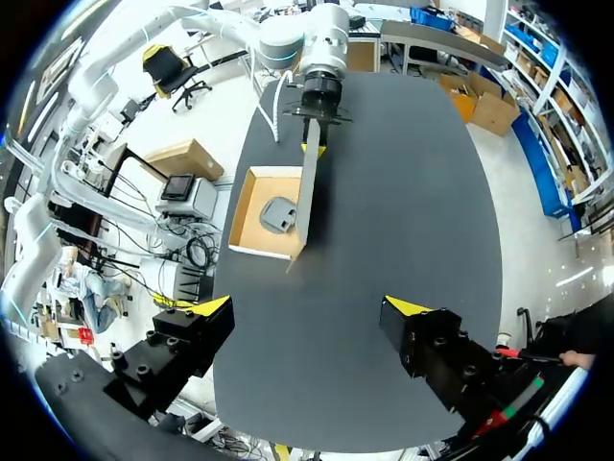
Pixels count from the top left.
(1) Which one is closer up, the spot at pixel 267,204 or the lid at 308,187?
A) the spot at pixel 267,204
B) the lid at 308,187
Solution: B
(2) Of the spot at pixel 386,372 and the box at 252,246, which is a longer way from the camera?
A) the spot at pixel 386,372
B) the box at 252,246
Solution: B
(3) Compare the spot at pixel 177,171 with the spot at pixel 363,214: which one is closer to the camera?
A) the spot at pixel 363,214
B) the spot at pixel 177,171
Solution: A
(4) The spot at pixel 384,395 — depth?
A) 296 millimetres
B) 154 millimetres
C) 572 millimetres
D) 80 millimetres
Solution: A
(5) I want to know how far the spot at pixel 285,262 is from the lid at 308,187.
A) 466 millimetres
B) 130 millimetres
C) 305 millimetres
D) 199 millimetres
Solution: D
